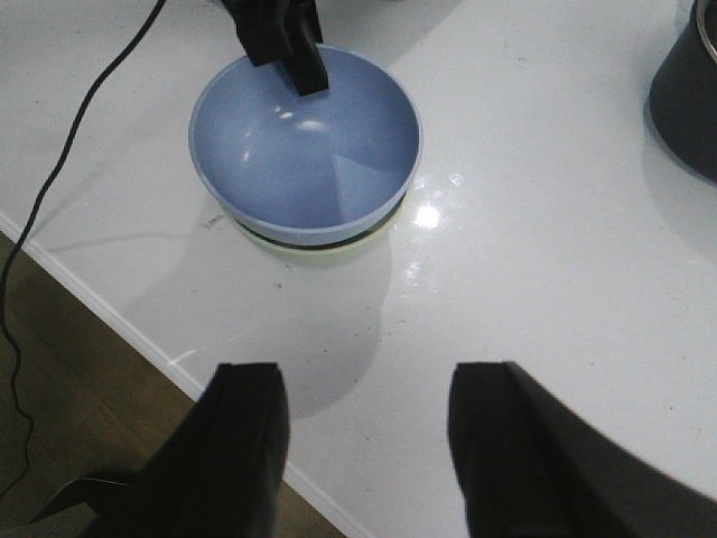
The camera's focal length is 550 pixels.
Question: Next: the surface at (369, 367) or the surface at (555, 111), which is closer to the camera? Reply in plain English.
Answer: The surface at (369, 367) is in front.

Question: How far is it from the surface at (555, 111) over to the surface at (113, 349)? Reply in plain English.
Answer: Approximately 95.7 cm.

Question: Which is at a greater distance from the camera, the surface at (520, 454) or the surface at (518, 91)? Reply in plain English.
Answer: The surface at (518, 91) is farther.

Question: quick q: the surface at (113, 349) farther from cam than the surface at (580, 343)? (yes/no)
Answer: Yes

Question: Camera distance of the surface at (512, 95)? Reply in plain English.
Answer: Somewhere near 48.8 cm.

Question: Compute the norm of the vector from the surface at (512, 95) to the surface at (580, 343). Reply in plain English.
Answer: Just about 22.8 cm.

